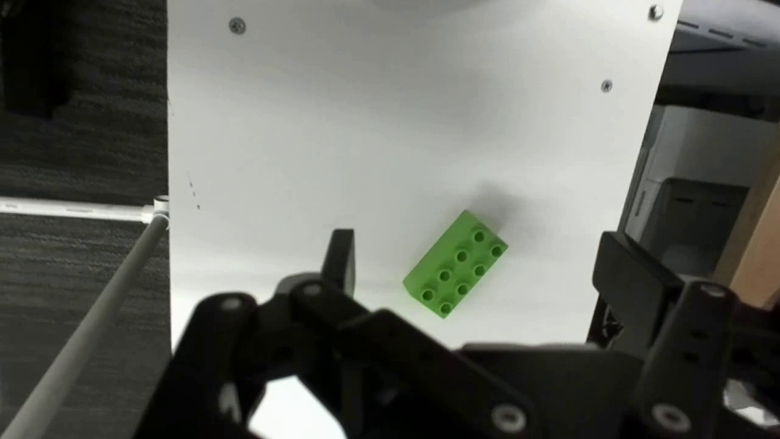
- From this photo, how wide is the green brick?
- 0.038 meters
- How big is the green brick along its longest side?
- 0.066 meters
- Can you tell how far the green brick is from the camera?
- 0.292 meters
